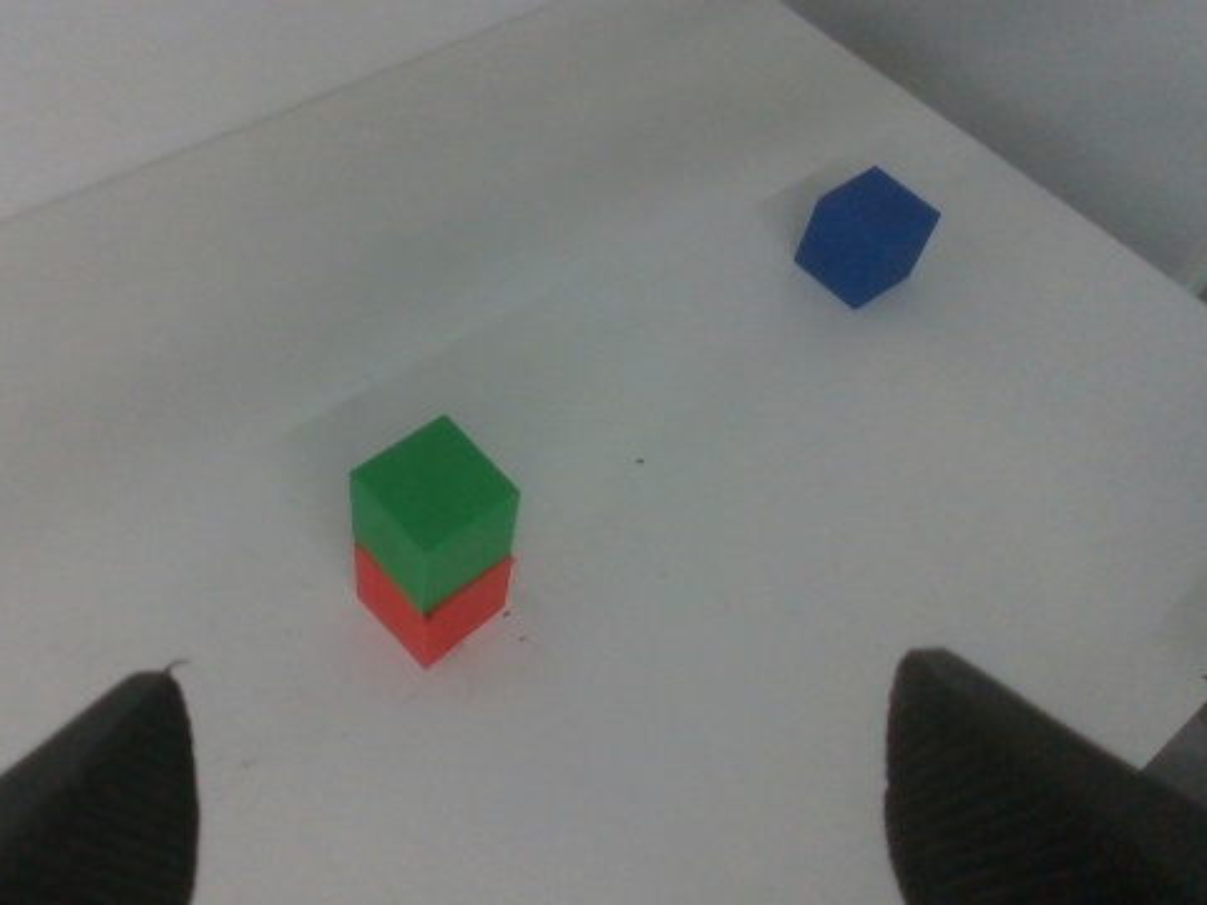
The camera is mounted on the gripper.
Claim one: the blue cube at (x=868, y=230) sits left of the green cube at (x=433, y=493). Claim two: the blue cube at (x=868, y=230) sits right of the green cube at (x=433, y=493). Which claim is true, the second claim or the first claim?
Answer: the second claim
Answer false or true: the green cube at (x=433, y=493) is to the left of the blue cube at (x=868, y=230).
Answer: true
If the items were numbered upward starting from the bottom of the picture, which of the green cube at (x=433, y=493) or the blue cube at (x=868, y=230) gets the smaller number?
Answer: the green cube
